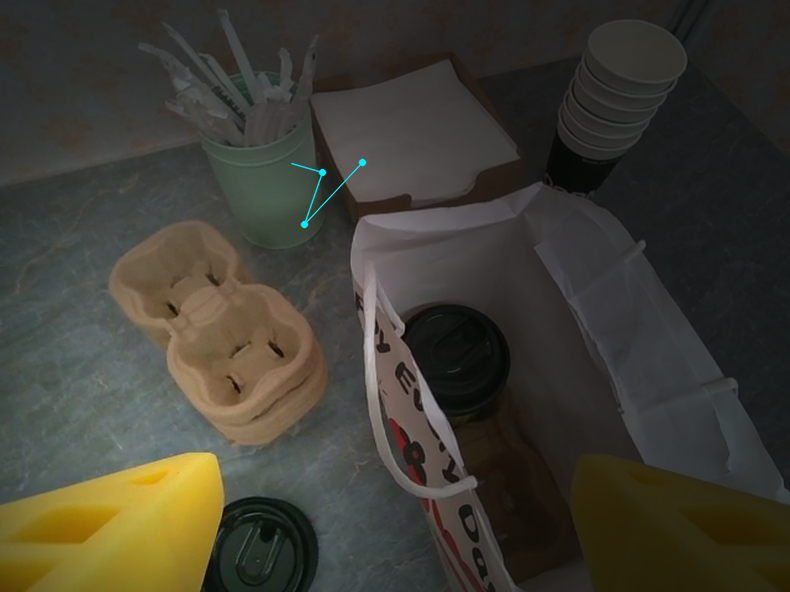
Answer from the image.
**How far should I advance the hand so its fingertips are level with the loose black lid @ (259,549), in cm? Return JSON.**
{"value_cm": 18.2}

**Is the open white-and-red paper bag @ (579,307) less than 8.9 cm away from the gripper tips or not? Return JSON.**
{"value": false}

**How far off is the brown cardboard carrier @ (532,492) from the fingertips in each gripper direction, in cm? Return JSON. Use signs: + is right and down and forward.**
{"right_cm": 11.5, "down_cm": 25.1, "forward_cm": 22.5}

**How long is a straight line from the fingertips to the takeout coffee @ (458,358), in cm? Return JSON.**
{"value_cm": 26.9}

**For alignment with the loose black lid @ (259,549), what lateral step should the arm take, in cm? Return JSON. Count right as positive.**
{"right_cm": -10.5}

